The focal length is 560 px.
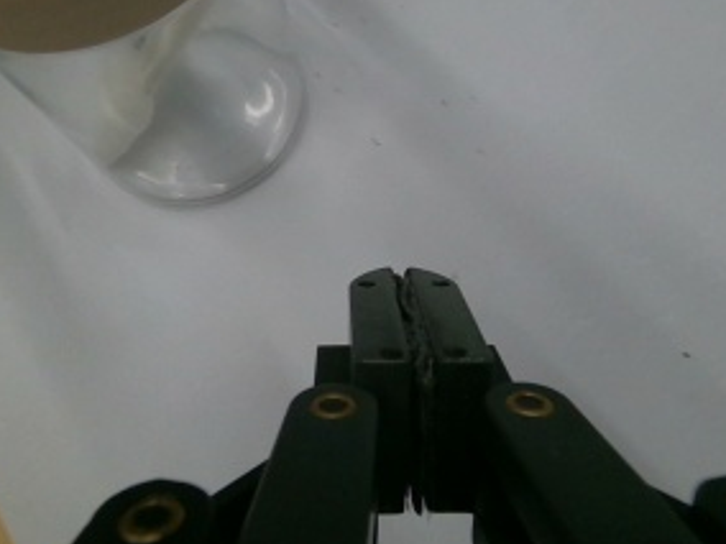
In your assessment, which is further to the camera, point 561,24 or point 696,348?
point 561,24

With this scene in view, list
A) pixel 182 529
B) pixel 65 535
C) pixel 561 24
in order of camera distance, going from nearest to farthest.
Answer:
pixel 182 529, pixel 65 535, pixel 561 24

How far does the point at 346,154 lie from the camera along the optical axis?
18.8 cm

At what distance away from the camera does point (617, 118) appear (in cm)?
18.6

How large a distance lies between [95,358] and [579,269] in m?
0.151

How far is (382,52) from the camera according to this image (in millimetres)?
201

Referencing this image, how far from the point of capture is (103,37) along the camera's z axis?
116 millimetres

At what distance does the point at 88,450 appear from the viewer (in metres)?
0.162

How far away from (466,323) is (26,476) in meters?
0.147

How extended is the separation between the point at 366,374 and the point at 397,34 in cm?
16.2

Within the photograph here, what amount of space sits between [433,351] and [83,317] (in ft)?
0.456

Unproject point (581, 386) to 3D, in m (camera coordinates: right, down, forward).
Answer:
(0.062, 0.033, 0.159)

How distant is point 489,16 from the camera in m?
0.203

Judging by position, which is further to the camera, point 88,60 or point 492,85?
point 492,85

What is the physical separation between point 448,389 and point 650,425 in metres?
0.107

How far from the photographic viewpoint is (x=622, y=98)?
7.42 inches

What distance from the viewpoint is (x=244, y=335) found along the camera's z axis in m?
0.170

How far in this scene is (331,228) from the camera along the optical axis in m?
0.180

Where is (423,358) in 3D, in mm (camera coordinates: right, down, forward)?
(9, 13, 81)

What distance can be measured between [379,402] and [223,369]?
3.97 inches

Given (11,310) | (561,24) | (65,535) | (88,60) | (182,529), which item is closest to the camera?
(182,529)

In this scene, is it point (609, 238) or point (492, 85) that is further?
point (492, 85)

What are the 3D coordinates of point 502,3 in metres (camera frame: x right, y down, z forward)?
(0.051, -0.098, 0.204)
